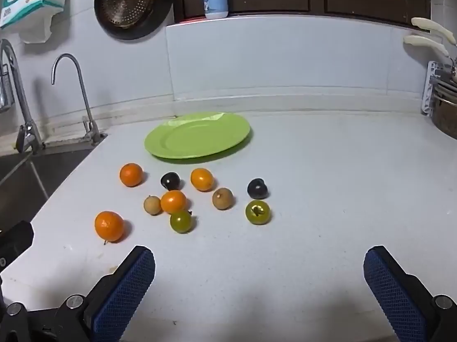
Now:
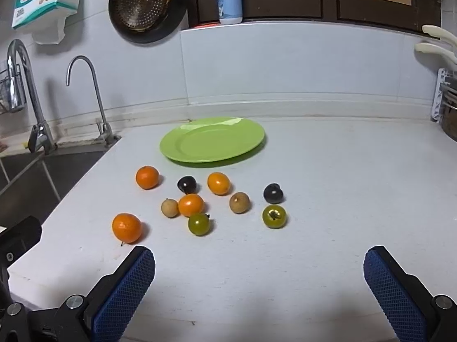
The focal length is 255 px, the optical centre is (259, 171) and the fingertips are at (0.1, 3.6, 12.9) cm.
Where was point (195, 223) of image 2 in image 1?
[177, 221]
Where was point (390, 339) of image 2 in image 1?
[385, 338]
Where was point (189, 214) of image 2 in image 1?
[171, 211]
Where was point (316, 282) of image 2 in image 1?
[305, 280]
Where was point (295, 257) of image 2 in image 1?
[281, 254]
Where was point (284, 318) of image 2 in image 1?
[273, 317]
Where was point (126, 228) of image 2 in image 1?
[108, 226]
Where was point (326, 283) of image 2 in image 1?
[314, 280]
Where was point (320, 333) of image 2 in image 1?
[313, 332]
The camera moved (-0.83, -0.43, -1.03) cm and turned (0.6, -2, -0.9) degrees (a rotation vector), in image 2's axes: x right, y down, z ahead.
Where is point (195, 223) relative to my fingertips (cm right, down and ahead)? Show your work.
Match in image 1: (177, 221)
Lens distortion: small
With the camera's turn undone = (177, 221) rotated by (-0.6, 2, 0.9) degrees = (186, 222)
Shift in x = 186 - 195 = -9 px, too small to triangulate
Depth ≈ 29.6 cm
Right of the camera ≈ -7.6 cm
Down from the camera ≈ 6.3 cm
Offset = (right, down, depth) - fingertips = (-7.6, 6.3, 29.6) - (0.1, 3.6, 12.9) = (-7.7, 2.7, 16.7) cm
Between the fingers? no
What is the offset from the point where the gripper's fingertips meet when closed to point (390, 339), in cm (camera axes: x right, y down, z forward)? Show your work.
Match in image 1: (385, 338)
Lens distortion: too large to triangulate
Depth ≈ 17.2 cm
Right of the camera ≈ 12.0 cm
Down from the camera ≈ 15.4 cm
Offset = (right, down, depth) - fingertips = (12.0, 15.4, 17.2) - (0.1, 3.6, 12.9) = (11.9, 11.8, 4.3) cm
Between the fingers? no
